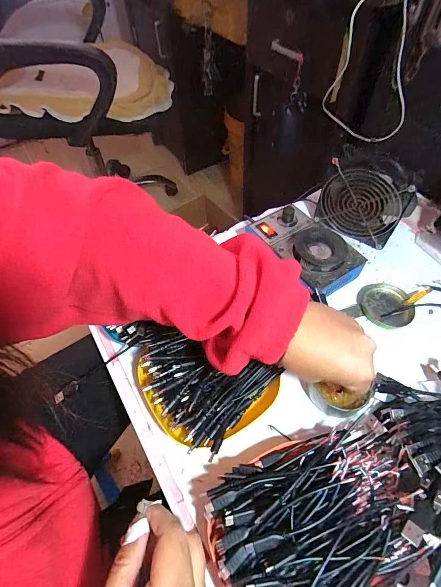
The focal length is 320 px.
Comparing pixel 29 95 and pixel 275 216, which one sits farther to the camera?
pixel 29 95

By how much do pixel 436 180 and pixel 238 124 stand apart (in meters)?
0.81

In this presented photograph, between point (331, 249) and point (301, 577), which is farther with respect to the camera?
point (331, 249)

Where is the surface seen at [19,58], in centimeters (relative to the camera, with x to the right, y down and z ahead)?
(-43.2, -50.6, 69.8)

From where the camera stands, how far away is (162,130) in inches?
50.09

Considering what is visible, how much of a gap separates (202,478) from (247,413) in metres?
0.08

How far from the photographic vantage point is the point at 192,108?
1.15 m

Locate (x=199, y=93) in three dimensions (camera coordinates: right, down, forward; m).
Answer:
(-0.070, -0.681, 1.096)

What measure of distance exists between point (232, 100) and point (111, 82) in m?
0.52

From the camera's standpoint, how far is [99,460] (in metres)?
0.78

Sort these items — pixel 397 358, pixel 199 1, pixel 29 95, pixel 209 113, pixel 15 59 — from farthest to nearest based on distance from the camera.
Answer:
pixel 209 113, pixel 199 1, pixel 29 95, pixel 15 59, pixel 397 358

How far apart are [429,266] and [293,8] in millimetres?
526

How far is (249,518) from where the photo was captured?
0.26m

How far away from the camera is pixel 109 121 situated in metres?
0.82

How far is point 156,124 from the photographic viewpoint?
123.4 cm

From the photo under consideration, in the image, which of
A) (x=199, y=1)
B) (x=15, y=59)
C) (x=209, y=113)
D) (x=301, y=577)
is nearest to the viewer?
(x=301, y=577)

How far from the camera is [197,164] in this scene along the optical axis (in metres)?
1.42

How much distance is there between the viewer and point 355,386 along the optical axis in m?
0.27

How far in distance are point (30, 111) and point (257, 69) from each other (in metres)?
0.57

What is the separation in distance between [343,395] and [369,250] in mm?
253

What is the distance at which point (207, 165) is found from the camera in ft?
4.66

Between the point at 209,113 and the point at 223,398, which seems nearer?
the point at 223,398

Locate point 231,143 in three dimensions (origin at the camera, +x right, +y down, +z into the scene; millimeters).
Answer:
(44, -582, 1245)
